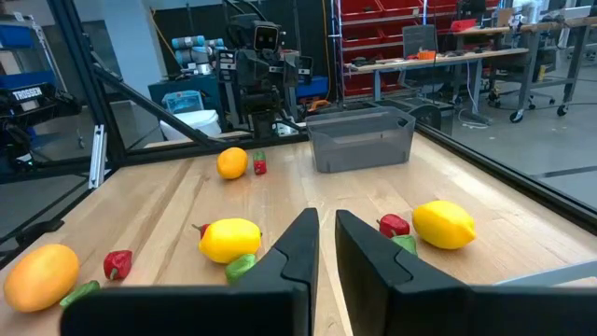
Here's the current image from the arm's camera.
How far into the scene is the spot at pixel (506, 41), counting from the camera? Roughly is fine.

313 centimeters

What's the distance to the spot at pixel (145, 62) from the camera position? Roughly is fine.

345 centimeters

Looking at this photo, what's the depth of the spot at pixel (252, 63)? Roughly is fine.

52 centimeters

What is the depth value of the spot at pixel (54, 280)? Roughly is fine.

32 centimeters

